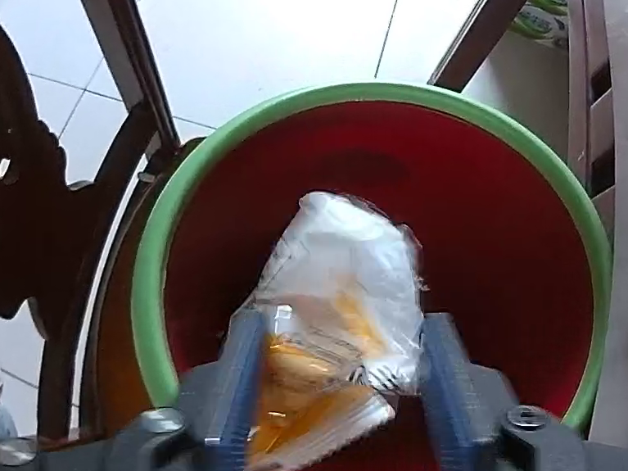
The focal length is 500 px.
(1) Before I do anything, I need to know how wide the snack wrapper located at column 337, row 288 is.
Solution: Approximately 3 cm
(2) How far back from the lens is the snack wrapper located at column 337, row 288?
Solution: Approximately 11 cm
